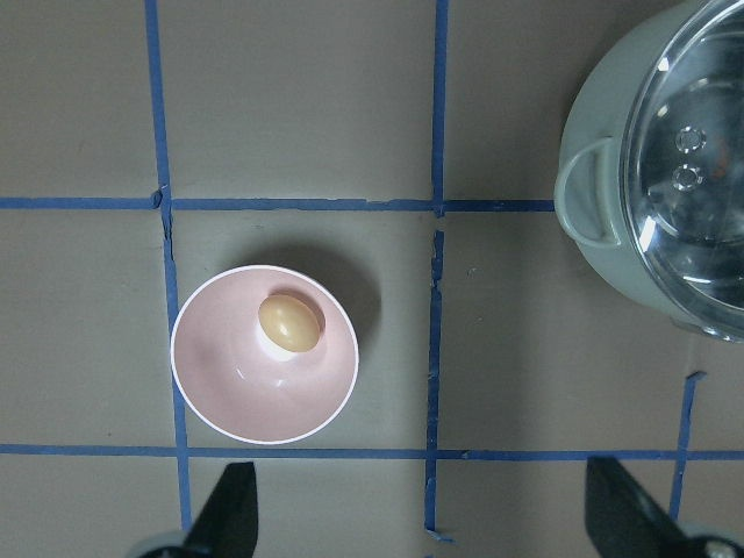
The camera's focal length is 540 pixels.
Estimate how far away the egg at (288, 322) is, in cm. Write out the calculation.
Physical size: about 5.8 cm
Edge pixels: (265, 299), (313, 347)
Size in pixels = sqrt((313 - 265)^2 + (347 - 299)^2) = 68 px
Depth = focal length * physical size / size in pixels = 540 * 5.8 / 68 = 46.1 cm
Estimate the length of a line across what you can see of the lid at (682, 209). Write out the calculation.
Physical size: about 17.1 cm
Edge pixels: (682, 28), (682, 307)
Size in pixels = 307 - 28 = 279 px
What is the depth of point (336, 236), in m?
0.476
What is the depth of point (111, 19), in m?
0.442
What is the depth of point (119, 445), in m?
0.516
